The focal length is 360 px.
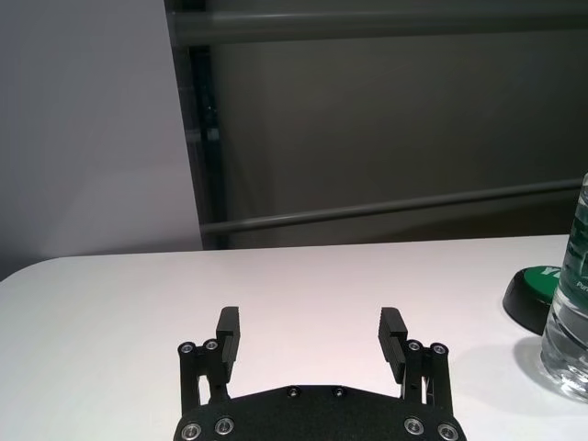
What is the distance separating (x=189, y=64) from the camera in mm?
722

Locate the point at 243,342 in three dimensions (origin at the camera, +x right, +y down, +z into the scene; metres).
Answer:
(-0.043, 0.113, 0.332)

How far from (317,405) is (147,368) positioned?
25.8cm

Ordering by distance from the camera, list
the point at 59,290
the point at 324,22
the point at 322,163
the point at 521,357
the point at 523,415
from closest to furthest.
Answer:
the point at 523,415
the point at 521,357
the point at 59,290
the point at 324,22
the point at 322,163

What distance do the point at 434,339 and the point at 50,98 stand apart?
52.2 cm

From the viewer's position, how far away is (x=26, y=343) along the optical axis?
35.7cm

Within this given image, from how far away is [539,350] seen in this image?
0.944ft

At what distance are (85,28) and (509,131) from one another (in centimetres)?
90.6

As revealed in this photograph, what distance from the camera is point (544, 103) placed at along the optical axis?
0.861 m

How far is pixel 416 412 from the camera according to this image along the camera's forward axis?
9.9 centimetres

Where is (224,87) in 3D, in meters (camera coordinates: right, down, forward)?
(-0.145, -0.290, 0.786)

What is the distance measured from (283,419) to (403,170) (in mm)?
866

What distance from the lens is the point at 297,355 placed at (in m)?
0.309

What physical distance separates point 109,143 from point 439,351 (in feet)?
1.601

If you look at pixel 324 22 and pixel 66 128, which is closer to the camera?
pixel 66 128

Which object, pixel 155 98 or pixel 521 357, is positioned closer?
pixel 521 357

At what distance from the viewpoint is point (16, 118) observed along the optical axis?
453 millimetres

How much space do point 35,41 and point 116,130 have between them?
131 mm

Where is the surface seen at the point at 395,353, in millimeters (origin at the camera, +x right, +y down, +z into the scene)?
(41, 52, 140)

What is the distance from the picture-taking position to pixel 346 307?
0.370 metres

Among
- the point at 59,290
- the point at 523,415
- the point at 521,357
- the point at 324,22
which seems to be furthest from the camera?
the point at 324,22

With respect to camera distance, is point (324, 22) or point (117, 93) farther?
point (324, 22)

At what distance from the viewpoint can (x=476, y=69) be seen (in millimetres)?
821
